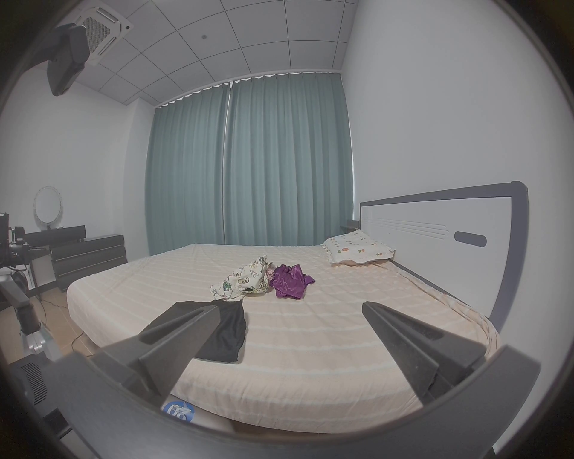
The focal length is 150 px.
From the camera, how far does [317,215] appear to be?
1.93 metres

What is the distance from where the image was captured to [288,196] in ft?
6.33

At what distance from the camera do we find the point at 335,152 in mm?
1816

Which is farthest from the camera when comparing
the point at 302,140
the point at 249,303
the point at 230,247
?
the point at 302,140

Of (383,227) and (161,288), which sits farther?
(383,227)

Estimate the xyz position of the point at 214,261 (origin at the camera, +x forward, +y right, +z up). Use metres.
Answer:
(1.101, -0.546, -0.240)

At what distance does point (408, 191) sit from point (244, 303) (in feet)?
3.55

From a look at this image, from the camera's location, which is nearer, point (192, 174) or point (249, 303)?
point (249, 303)

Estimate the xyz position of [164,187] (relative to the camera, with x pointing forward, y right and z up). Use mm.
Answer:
(2051, -1972, 689)

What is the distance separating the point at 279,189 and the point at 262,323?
167.7 centimetres

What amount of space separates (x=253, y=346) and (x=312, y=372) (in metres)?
0.17

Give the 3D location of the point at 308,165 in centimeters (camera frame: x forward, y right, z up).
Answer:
(186.1, 27.2, 81.3)

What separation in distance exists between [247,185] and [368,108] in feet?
5.38

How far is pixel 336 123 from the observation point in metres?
1.76

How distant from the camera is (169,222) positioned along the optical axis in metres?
2.11

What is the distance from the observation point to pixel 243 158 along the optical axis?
191.5 cm

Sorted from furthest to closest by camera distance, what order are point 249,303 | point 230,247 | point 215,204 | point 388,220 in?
point 215,204 > point 230,247 > point 388,220 > point 249,303

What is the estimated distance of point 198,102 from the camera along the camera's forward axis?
1.86m

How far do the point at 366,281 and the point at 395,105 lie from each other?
117.8 centimetres

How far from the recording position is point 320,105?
1.75 metres

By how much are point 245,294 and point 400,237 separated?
959 mm

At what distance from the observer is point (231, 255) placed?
1.31m
